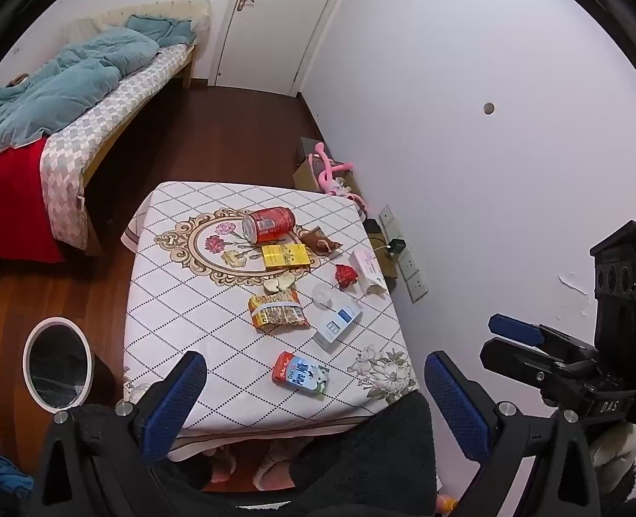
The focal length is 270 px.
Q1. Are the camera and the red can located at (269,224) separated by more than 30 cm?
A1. yes

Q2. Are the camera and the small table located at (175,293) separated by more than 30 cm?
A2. yes

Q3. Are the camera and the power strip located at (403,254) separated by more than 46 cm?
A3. yes

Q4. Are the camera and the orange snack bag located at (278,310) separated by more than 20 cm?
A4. yes

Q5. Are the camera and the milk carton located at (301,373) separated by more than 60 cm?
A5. no

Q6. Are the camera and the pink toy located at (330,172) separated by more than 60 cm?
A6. yes

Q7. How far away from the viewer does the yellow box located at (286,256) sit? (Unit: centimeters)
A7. Its depth is about 54.5 cm.

